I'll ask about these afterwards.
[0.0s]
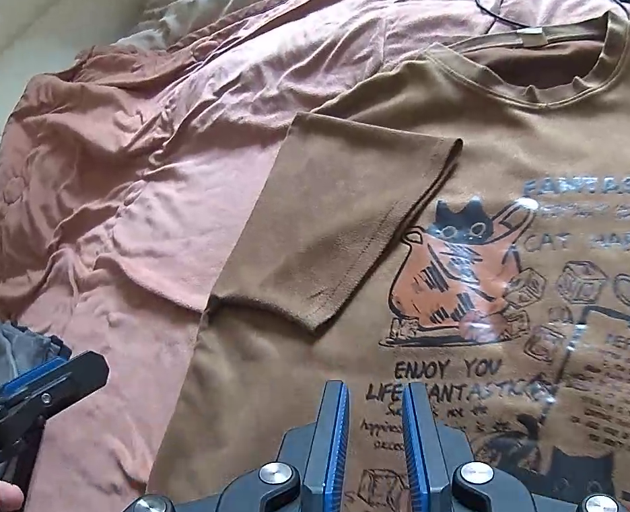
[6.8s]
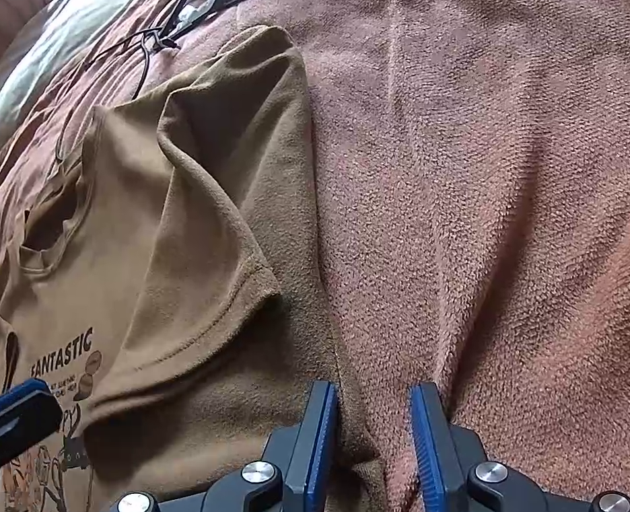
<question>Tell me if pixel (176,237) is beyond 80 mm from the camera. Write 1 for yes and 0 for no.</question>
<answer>1</answer>
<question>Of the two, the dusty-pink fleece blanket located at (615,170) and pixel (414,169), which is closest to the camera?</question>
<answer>the dusty-pink fleece blanket located at (615,170)</answer>
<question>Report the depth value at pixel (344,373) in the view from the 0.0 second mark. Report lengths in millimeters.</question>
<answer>191 mm</answer>
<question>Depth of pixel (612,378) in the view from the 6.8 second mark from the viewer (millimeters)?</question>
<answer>80 mm</answer>
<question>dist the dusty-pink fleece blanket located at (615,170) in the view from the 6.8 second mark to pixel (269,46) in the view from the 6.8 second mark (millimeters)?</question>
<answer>166 mm</answer>
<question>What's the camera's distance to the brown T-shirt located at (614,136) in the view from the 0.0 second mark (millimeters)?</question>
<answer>203 mm</answer>
